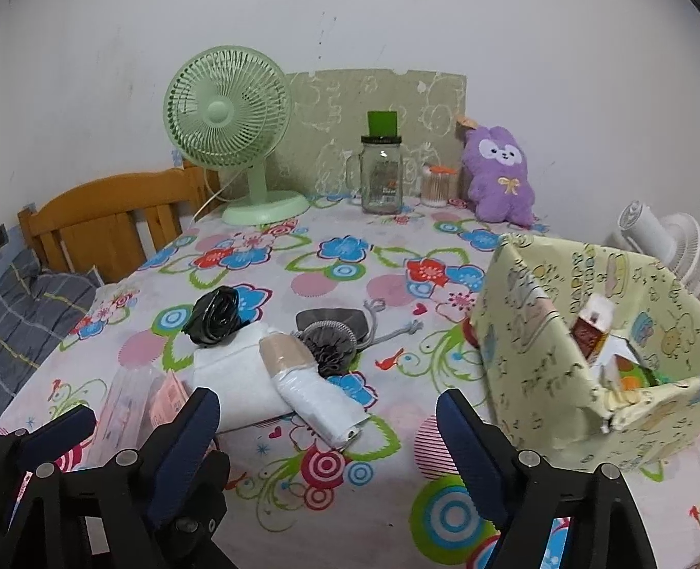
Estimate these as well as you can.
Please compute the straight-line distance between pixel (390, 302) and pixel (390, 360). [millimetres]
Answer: 83
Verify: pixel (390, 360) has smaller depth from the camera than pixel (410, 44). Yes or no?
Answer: yes
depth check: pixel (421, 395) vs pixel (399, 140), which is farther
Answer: pixel (399, 140)
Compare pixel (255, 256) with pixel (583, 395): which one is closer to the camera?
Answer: pixel (583, 395)
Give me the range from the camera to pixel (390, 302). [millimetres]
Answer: 320
